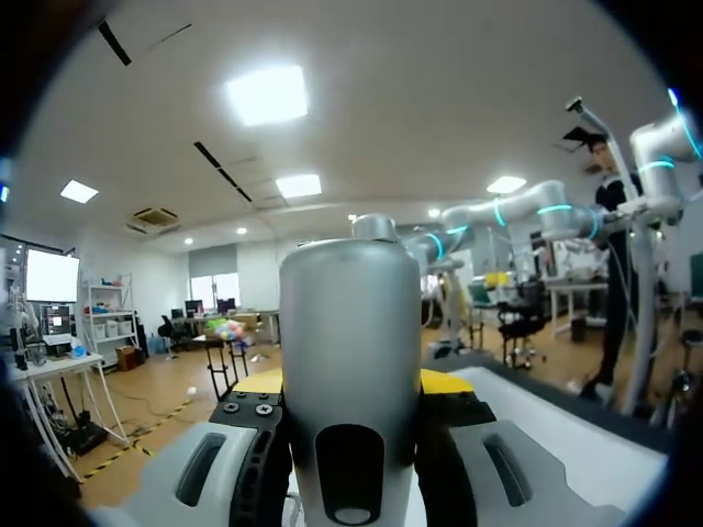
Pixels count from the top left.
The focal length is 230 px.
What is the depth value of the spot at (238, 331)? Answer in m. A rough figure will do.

1.87 m

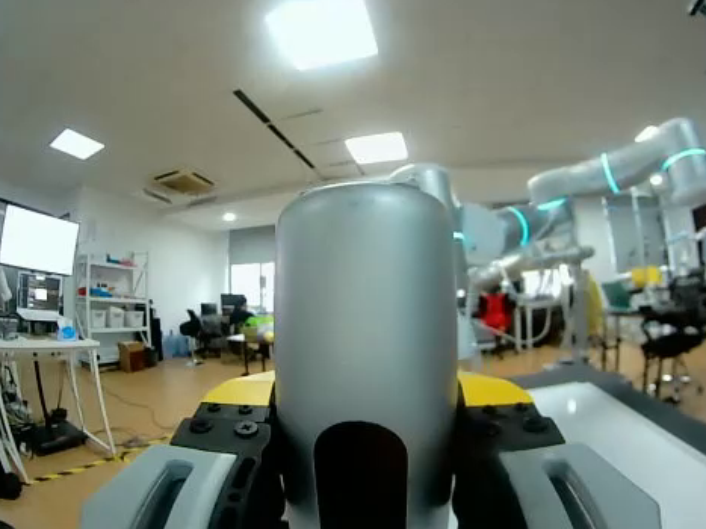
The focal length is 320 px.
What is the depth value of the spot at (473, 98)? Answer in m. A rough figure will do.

2.41 m

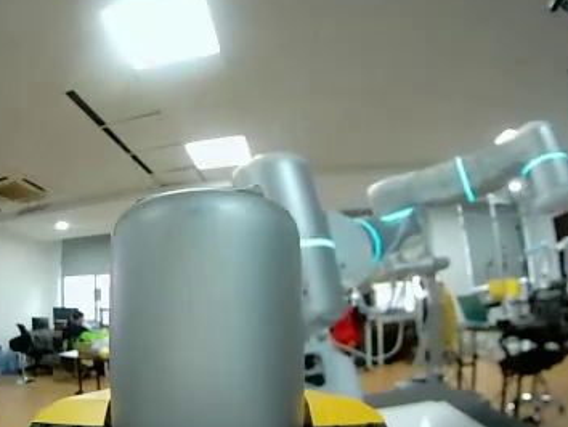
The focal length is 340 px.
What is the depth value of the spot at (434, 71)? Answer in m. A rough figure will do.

2.46 m

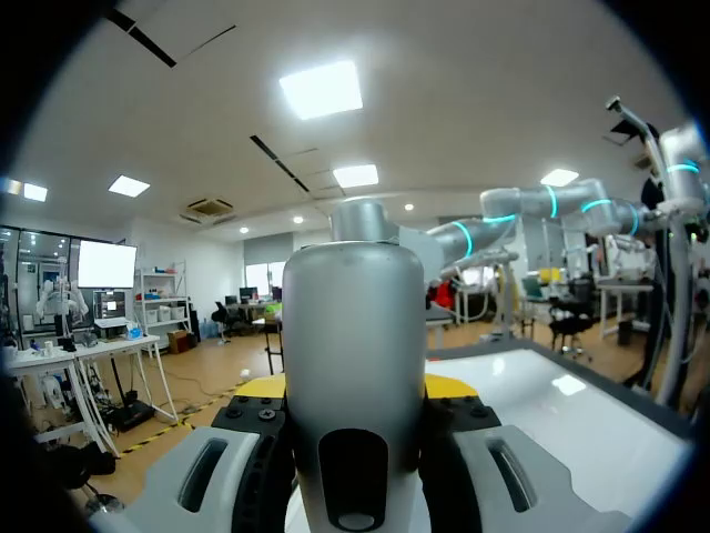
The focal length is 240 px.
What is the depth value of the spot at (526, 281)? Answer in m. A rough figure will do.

2.19 m

